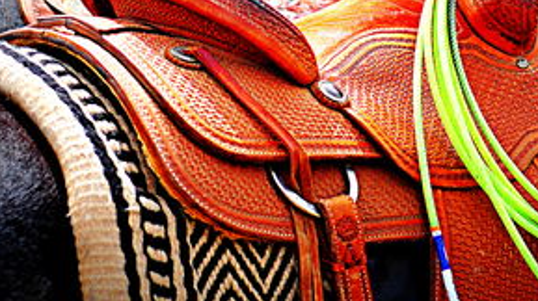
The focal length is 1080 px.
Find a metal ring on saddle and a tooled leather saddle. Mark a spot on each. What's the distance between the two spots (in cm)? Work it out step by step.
Metal ring on saddle: at (304, 201), depth ≈ 111.9 cm
Tooled leather saddle: at (354, 149), depth ≈ 116.9 cm
Difference across the image ≈ 7.0 cm
Depth difference = 116.9 - 111.9 = 5.0 cm
Total distance = √(difference across the image² + depth difference²) = √(7.0² + 5.0²) = 8.6 cm
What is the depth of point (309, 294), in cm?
110.0
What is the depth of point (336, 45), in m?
1.299
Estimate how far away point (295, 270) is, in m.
1.115
